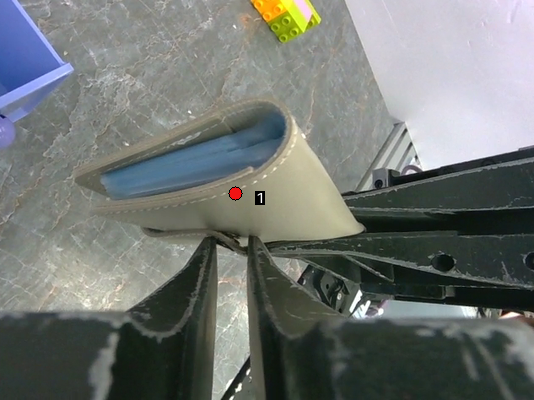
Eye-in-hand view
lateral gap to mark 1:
Right 2 millimeters.
